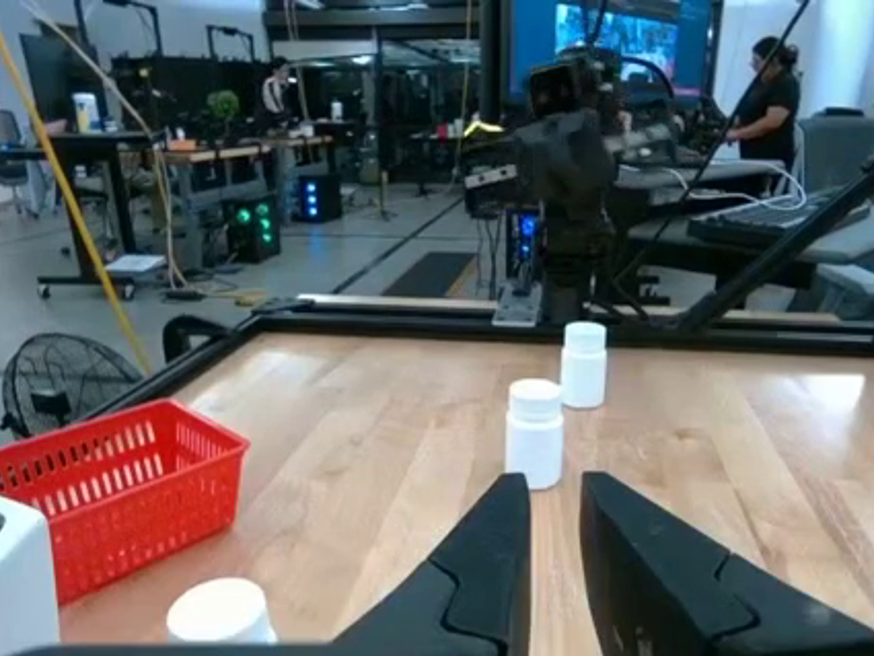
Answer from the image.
After a 50 cm push forward along its pointing axis, is the end effector still shy of the red basket at <99, 480>?
a) Yes
b) No
b) No
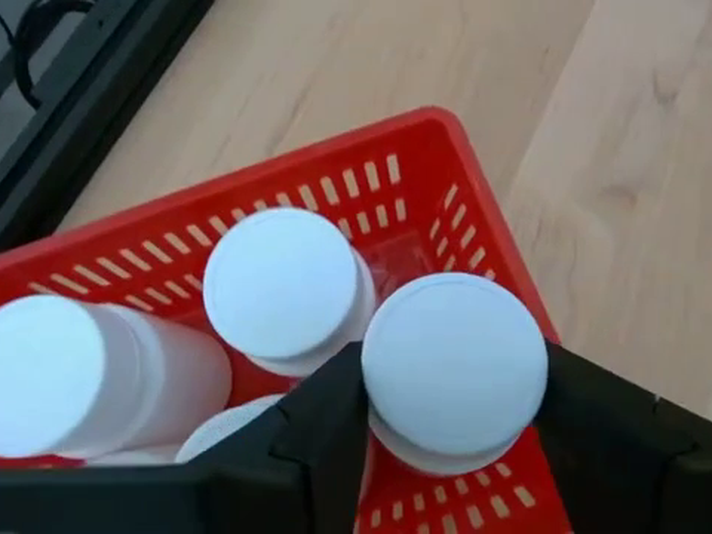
After a 3 cm push forward along its pointing axis, is the end effector still shy of the red basket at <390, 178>?
a) No
b) Yes
b) Yes
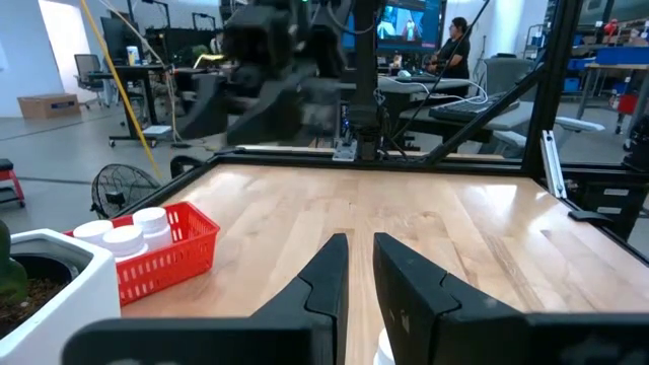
After a 51 cm push forward along its pointing axis, is the end effector still shy of the red basket at <172, 264>?
a) Yes
b) No
b) No
